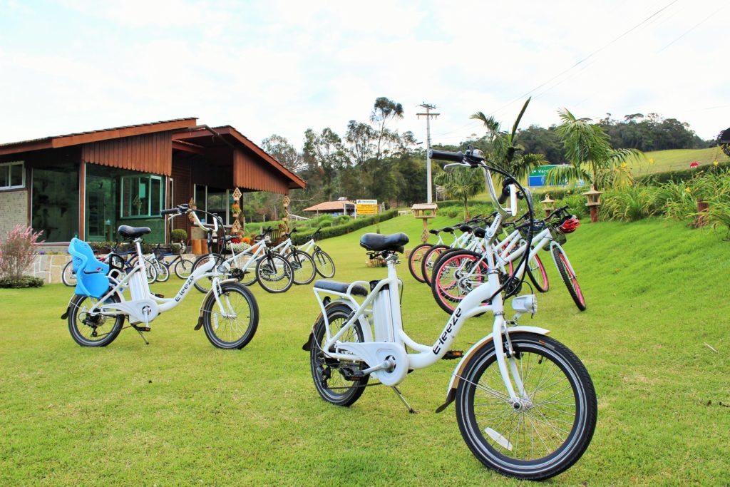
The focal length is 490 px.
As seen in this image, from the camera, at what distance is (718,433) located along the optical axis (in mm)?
2432

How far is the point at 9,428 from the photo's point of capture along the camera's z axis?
274 centimetres

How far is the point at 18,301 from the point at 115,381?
5.83m

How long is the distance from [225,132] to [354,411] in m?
13.4

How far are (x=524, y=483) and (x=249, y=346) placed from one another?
3.12 m

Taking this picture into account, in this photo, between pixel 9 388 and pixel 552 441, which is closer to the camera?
pixel 552 441

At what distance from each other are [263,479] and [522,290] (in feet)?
16.9

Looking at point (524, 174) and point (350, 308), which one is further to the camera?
point (524, 174)

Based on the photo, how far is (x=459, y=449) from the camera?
95.7 inches

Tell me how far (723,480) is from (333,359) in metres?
2.02

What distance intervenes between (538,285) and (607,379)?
3.03 metres

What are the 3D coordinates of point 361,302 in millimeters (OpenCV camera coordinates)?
(-20, 377, 3109)

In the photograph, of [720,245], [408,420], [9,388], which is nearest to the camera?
[408,420]

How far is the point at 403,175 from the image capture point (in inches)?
2287

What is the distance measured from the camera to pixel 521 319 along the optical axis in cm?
517

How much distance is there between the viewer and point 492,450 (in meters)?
2.23

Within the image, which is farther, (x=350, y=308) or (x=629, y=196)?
(x=629, y=196)

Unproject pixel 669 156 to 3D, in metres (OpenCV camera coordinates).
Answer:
(23.96, -6.84, 38.34)

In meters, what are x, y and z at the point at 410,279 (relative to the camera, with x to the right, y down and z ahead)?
(0.89, 0.71, 9.57)

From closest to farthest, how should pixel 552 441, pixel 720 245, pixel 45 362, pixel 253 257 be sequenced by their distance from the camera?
1. pixel 552 441
2. pixel 45 362
3. pixel 720 245
4. pixel 253 257

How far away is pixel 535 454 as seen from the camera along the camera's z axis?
235 cm

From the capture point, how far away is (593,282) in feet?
22.3

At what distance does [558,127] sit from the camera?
1227 centimetres
